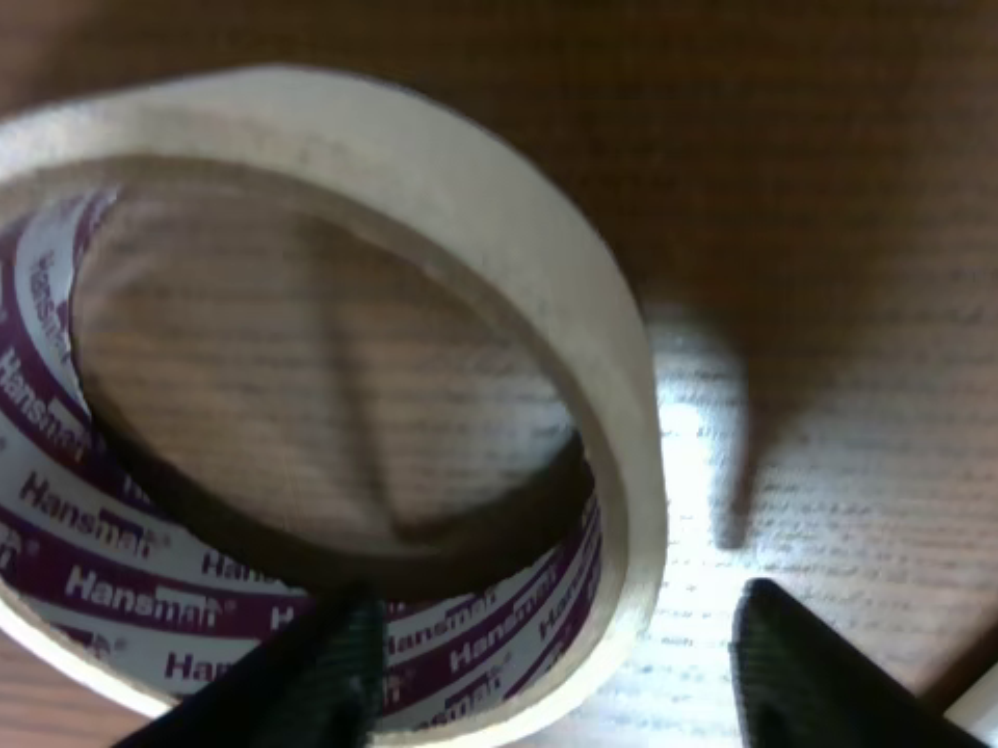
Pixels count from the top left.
Prompt: How far left or right of the fingertips is the tape roll near (x=310, y=136)? A rough figure will do.
Response: 2cm left.

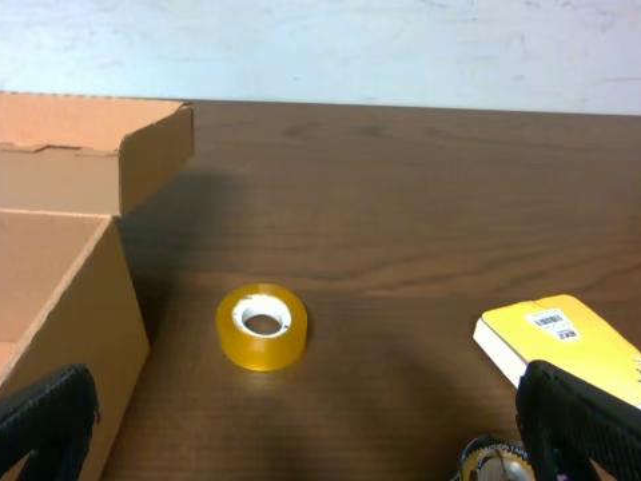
Prompt: How far left or right of the fingertips is the tape roll near (x=258, y=352)?
(A) 3cm right
(B) 3cm left
Response: B

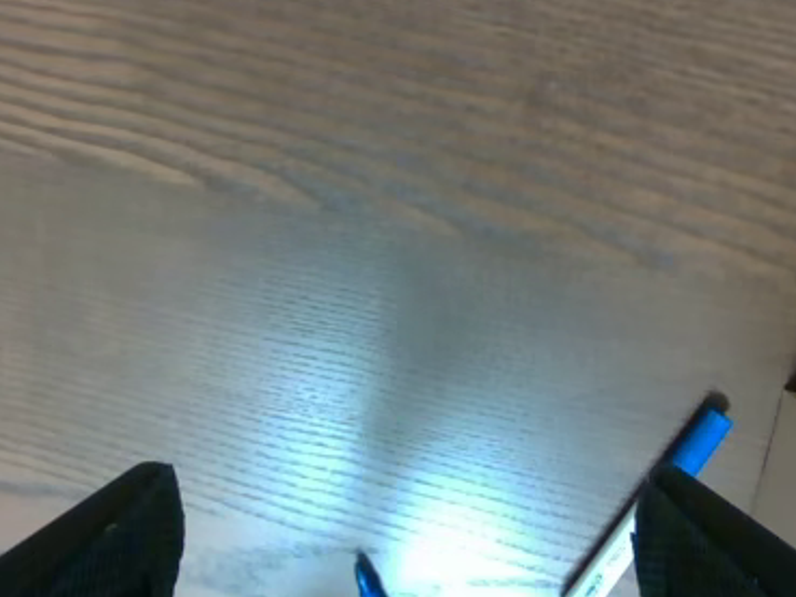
Prompt: How far left or right of the fingertips is the blue pen near (x=369, y=589)? A rough figure will do.
Response: 2cm left.

